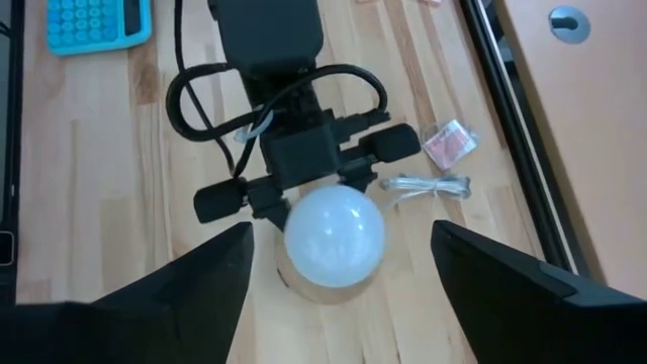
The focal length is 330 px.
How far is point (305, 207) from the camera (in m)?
0.206
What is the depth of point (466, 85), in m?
0.552
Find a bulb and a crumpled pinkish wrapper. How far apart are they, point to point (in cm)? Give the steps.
Bulb: pixel (334, 238), depth ≈ 19.4 cm
Crumpled pinkish wrapper: pixel (451, 142), depth ≈ 51.4 cm
Offset across the image ≈ 21.7 cm
Depth offset = 51.4 − 19.4 = 32.0 cm
Straight-line distance = √(offset across the image² + depth offset²) = √(21.7² + 32.0²) = 38.7 cm
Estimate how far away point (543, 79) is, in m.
0.555
